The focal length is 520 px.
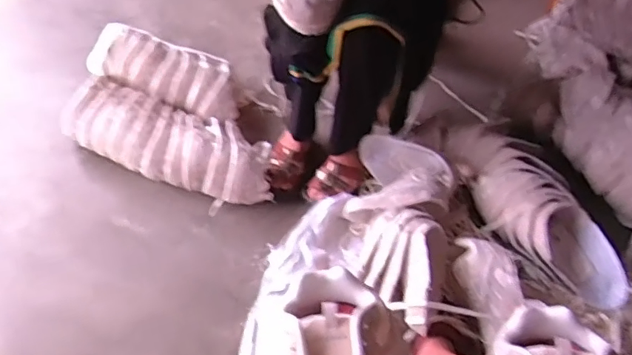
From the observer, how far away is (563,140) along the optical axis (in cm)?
140.6

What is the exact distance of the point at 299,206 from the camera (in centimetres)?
127.1

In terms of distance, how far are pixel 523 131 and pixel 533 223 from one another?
422 millimetres

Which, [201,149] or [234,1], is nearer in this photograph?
[201,149]

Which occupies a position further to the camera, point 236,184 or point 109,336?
point 236,184

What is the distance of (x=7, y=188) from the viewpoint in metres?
1.235

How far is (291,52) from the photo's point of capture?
3.358 ft

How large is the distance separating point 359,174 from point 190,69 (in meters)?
0.520

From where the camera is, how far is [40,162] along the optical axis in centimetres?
130.8

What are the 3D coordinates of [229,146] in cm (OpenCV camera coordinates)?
(-19.7, -7.2, 118.8)

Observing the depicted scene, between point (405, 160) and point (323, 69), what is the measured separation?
0.361m

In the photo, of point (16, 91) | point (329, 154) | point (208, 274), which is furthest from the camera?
point (16, 91)

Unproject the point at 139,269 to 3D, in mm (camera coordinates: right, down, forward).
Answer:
(-376, 196, 1106)

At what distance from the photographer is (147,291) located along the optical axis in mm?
1068

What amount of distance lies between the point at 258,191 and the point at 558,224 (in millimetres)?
701

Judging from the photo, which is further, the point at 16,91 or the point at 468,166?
the point at 16,91

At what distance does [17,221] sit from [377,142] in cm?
83.9

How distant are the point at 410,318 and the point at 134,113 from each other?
0.775m

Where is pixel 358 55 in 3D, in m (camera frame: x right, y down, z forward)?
(0.081, -0.233, 0.986)

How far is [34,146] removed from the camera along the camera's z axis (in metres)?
1.356

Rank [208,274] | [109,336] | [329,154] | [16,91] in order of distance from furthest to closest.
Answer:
[16,91]
[329,154]
[208,274]
[109,336]

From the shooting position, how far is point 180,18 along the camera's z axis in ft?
5.522

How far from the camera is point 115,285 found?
3.528ft
